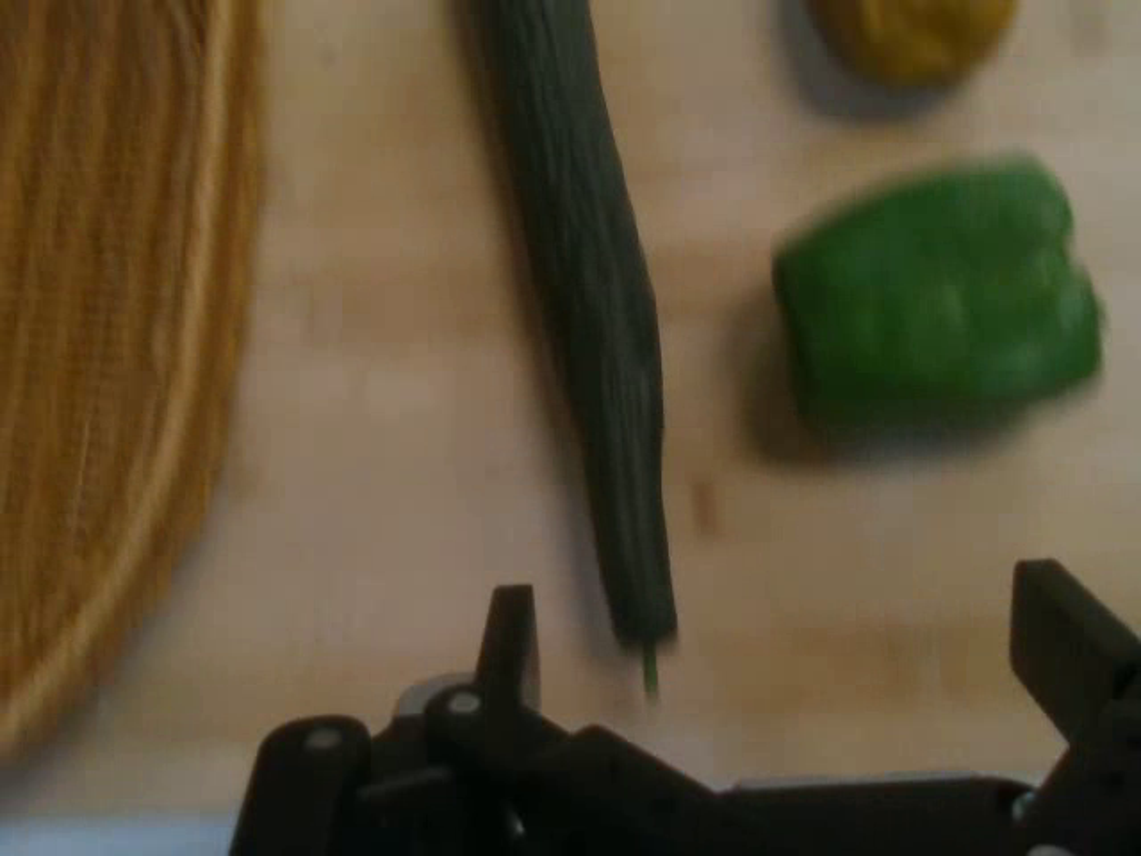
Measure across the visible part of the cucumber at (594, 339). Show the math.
Physical size ~ 3.6 cm
Endpoints: (547, 350), (657, 325)
Size in the image = sqrt((657 - 547)**2 + (350 - 325)**2) = 113 px
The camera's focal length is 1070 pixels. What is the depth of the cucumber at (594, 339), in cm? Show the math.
Depth = focal length * physical size / size in the image = 1070 * 3.6 / 113 = 34.1 cm
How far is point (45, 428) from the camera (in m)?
0.345
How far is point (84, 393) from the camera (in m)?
0.346
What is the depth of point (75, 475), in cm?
34.1
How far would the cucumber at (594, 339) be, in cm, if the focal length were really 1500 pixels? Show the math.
Depth = focal length * physical size / size in the image = 1500 * 3.6 / 113 = 47.8 cm
